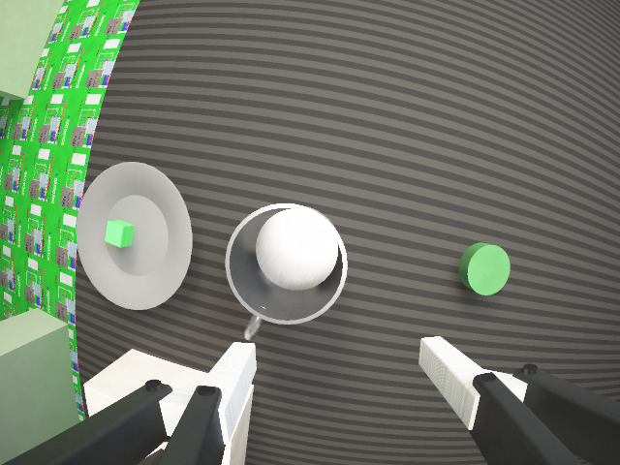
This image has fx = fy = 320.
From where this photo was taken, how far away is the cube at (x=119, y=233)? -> Maybe 281 millimeters.
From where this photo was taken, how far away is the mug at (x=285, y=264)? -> Maybe 298 millimeters.
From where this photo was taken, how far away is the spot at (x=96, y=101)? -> Maybe 908 millimeters.
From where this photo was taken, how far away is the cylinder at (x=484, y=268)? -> Maybe 271 millimeters.
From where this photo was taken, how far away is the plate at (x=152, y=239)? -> Maybe 303 millimeters.
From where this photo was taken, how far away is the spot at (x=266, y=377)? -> Maybe 311 millimeters.
